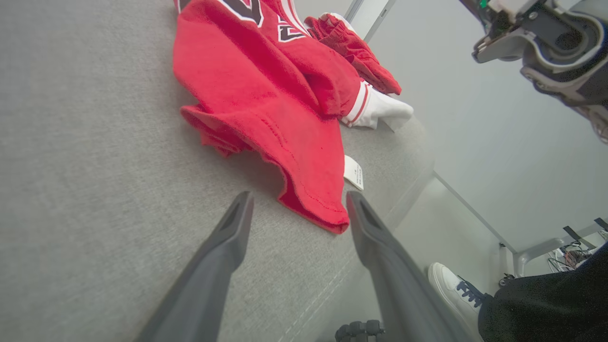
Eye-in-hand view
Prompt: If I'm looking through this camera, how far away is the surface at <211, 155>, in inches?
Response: 5.8 inches

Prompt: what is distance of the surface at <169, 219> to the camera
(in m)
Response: 0.115 metres

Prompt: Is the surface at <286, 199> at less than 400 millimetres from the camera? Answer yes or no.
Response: yes

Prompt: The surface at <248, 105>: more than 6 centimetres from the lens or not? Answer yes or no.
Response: yes

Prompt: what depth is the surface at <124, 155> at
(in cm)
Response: 11.8 centimetres

